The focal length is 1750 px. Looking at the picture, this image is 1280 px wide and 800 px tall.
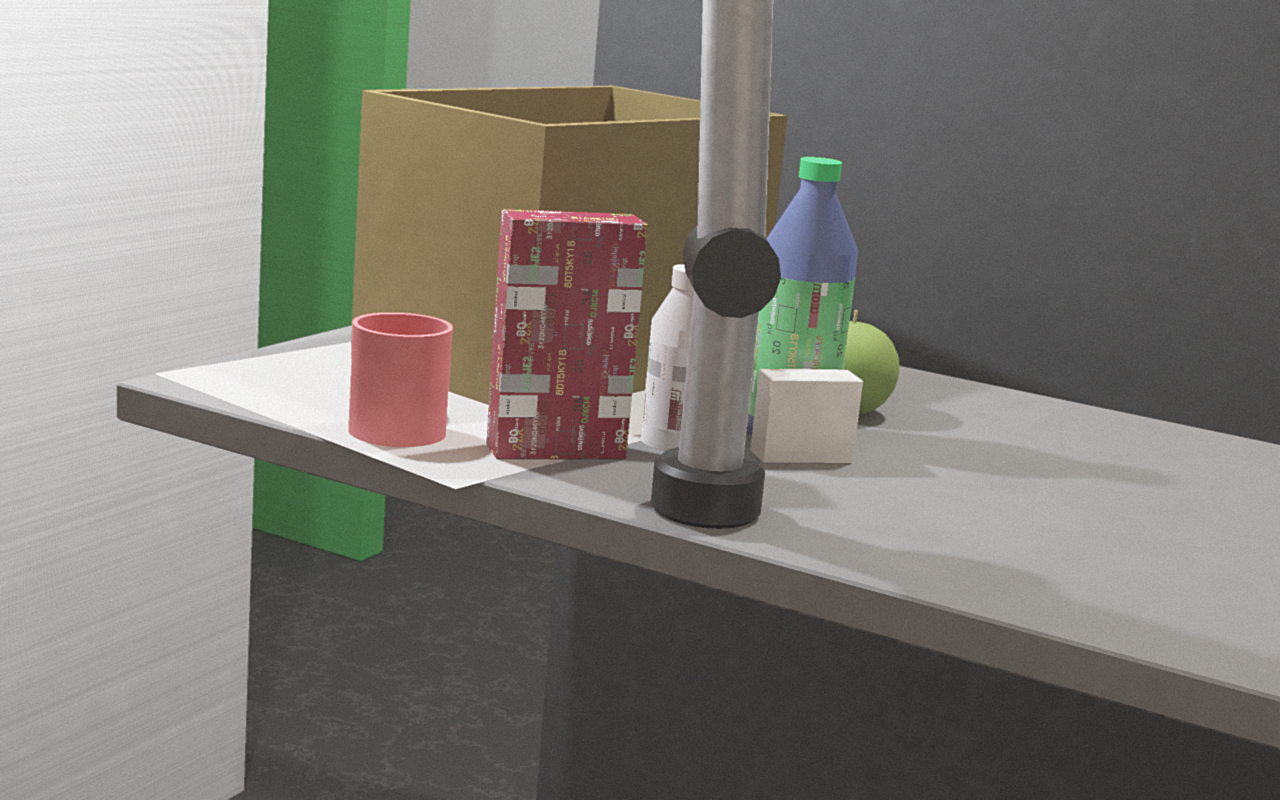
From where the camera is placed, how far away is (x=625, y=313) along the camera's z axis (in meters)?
1.211

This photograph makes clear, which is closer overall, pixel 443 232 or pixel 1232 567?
pixel 1232 567

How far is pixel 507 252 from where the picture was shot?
1.184 meters

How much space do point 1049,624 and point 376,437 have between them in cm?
48.3

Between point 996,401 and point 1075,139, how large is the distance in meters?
0.289

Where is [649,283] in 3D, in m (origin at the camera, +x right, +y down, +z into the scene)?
(0.008, -0.093, 1.399)

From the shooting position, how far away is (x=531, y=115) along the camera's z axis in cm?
152.8

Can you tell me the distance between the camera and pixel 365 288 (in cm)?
141.9

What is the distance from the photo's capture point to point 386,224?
1391 millimetres

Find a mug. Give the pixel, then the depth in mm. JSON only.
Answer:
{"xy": [399, 379], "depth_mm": 1210}

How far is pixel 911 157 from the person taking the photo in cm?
170.0

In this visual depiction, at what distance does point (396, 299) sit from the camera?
139.6 cm

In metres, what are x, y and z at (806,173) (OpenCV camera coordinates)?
(0.122, -0.166, 1.283)

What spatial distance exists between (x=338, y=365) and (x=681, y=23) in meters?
0.592

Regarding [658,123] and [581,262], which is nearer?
[581,262]

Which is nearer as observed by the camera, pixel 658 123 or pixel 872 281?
pixel 658 123

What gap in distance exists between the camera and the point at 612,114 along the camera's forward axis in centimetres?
160.5

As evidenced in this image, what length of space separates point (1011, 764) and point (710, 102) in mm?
956
